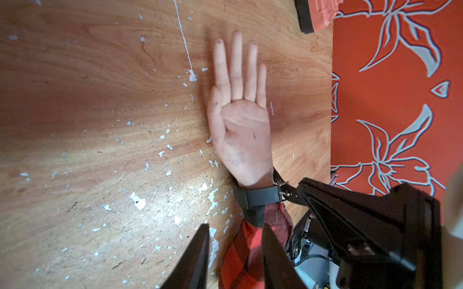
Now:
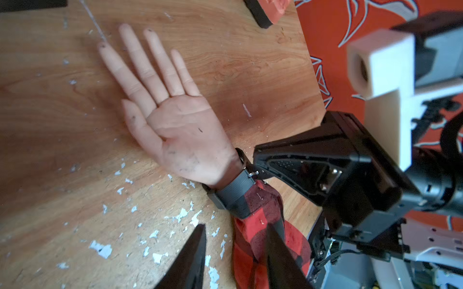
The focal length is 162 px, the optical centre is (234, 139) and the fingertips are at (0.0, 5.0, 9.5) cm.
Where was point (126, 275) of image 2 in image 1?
[152, 228]
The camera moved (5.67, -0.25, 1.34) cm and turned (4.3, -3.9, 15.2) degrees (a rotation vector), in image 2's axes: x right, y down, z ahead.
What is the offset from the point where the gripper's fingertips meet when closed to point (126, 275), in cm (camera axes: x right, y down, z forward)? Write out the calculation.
Match in image 1: (152, 228)
Lens distortion: small
With the camera's turn undone = (152, 228) rotated by (-4.3, 3.9, -15.2) degrees = (190, 259)
Disparity in x = 190 − 126 = 64 px
Pixels from centre = 190 − 234 = -44 px
Depth = (focal length × move right − pixels from centre × move ahead) ÷ disparity = (162 × 5.67 − (-44) × 1.34) ÷ 64 = (918.54 − (-58.96)) ÷ 64 = 977.5 ÷ 64 = 15.3 cm
Right of the camera ≈ -10.2 cm
Down from the camera ≈ 12.0 cm
From the fingertips = (right, down, depth) − fingertips = (-10.2, 12.0, 15.3) − (0.0, 5.0, 9.5) = (-10.2, 7.0, 5.8) cm
Would the fingertips close on that exact spot? no
